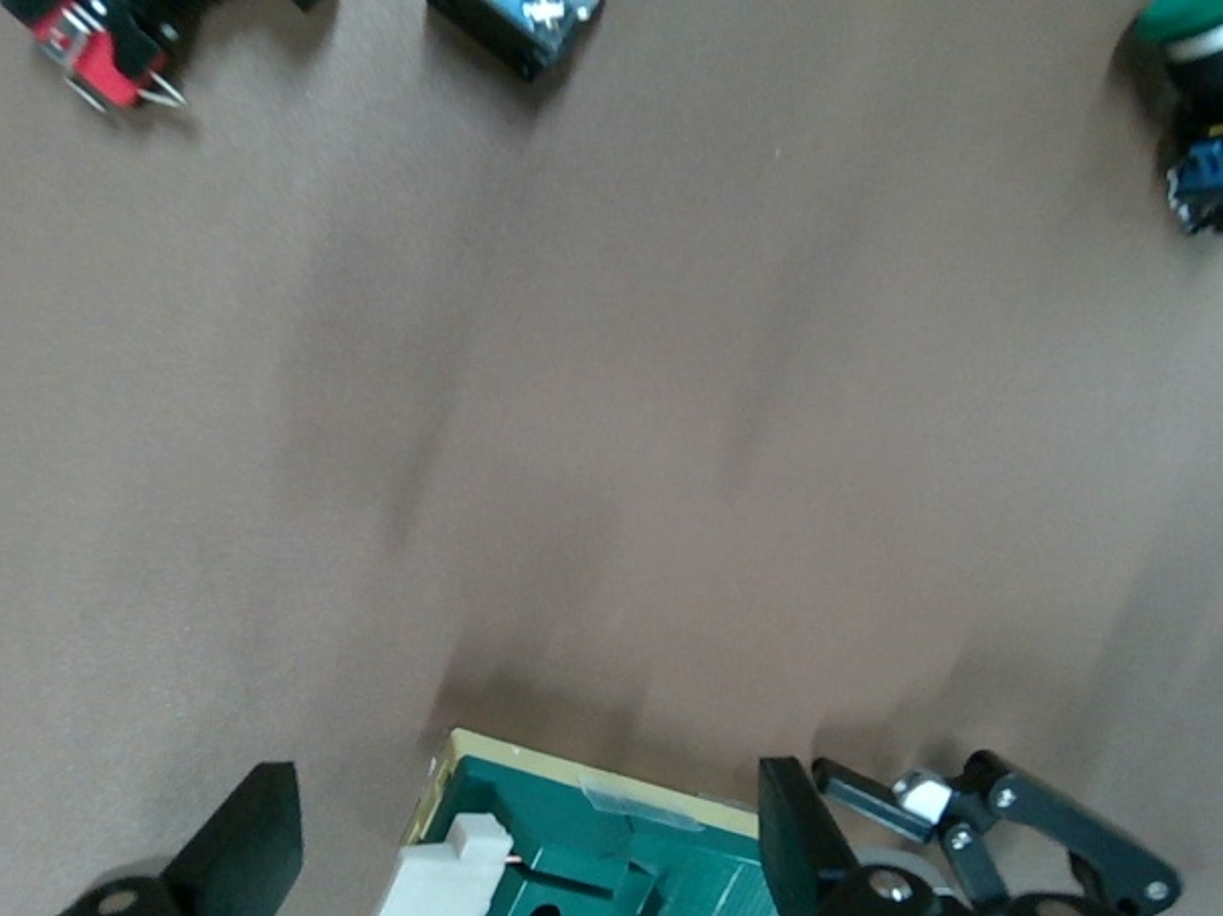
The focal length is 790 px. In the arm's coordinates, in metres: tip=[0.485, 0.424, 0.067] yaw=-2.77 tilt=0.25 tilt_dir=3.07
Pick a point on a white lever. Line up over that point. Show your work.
White lever: pixel (445, 890)
Going straight down, the gripper lands at: (488, 639)
Offset right in the picture ≈ -0.018 m
Offset up in the picture ≈ -0.043 m
Picture right, in the arm's axes = (cos(yaw), sin(yaw)) = (cos(-2.77), sin(-2.77)) = (-0.932, -0.363)
Picture up, in the arm's axes = (-sin(yaw), cos(yaw)) = (0.363, -0.932)
Move = offset right · picture right + offset up · picture up = -0.018 · (-0.932, -0.363) + (-0.043) · (0.363, -0.932) = (0.001, 0.047) m
Target = tip + move = (0.485, 0.424) + (0.001, 0.047) = (0.486, 0.471) m
Length of the move = √(0.001² + 0.047²) = 0.047 m
Lined up to begin with (within 0.02 m)? 0.047 ≥ 0.02, so no
